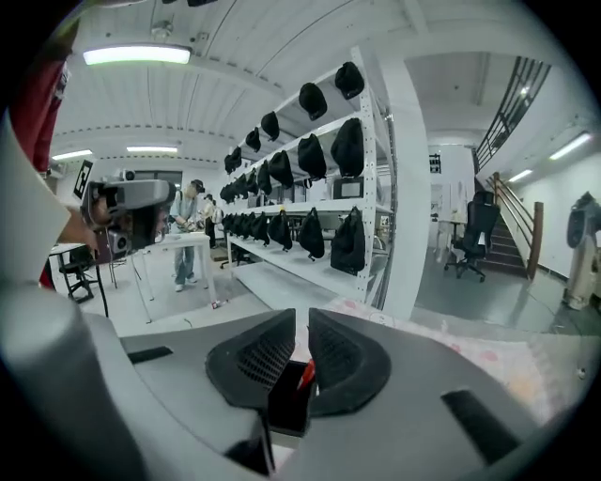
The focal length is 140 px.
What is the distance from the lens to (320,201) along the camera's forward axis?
2.382 feet

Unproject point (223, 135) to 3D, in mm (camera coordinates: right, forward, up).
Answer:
(-1930, 2727, 2536)

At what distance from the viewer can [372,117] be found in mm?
474

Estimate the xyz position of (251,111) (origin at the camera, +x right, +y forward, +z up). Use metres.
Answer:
(-0.935, 1.981, 2.353)

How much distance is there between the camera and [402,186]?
0.762 metres

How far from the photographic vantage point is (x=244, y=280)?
69.74 inches

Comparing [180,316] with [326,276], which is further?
[180,316]

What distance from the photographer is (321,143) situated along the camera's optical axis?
77.2cm

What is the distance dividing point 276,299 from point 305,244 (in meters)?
0.943

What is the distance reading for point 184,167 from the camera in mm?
3694

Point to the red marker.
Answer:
(305, 375)

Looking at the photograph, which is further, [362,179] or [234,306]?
[234,306]

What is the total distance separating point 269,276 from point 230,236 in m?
0.833

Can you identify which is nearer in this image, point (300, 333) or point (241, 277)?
point (300, 333)

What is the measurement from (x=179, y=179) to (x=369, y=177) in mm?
5770

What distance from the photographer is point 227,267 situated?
254.2 centimetres

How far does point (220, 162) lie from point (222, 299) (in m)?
5.020

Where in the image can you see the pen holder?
(286,402)

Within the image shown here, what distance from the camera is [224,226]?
1.760 meters
